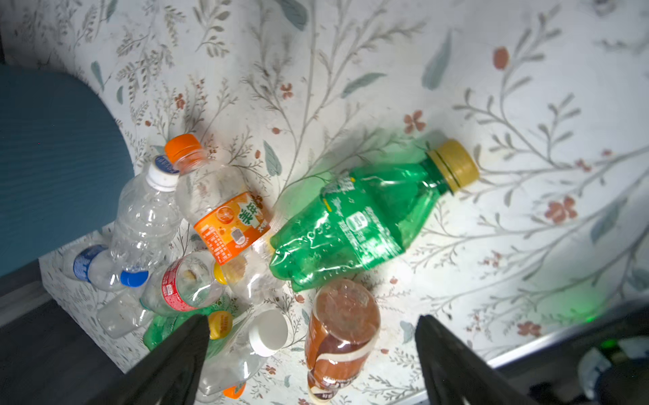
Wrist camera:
Which way must the orange-brown label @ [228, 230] move to reach the green plastic bottle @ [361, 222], left or right?

Right

Hey, can you tell me if the green plastic bottle is wider than 5 inches? Yes or no?

No

